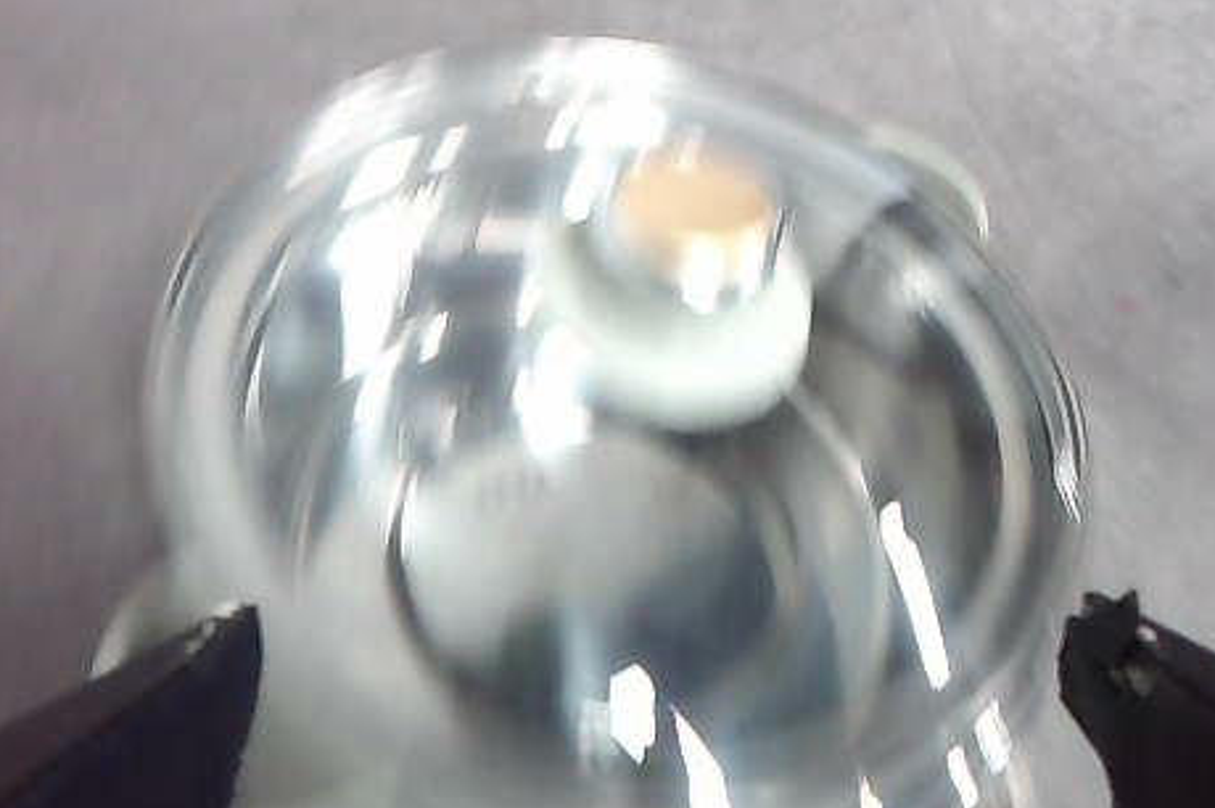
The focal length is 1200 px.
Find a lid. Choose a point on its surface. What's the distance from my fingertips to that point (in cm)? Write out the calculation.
Where the fingertips would meet: at (668, 639), depth: about 13.3 cm
Lid: at (682, 553), depth: about 42.4 cm
Ahead = object depth - fingertip depth = 42.4 - 13.3 = 29.1 cm
Right of the fingertips: about 0.5 cm
Down from the fingertips: about 2.8 cm
Straight-line distance = sqrt(ahead^2 + right^2 + down^2) = sqrt(29.1^2 + 0.5^2 + 2.8^2) = 29.2 cm
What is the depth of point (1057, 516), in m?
0.32
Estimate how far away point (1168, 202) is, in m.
0.64
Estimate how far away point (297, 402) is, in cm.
32.9
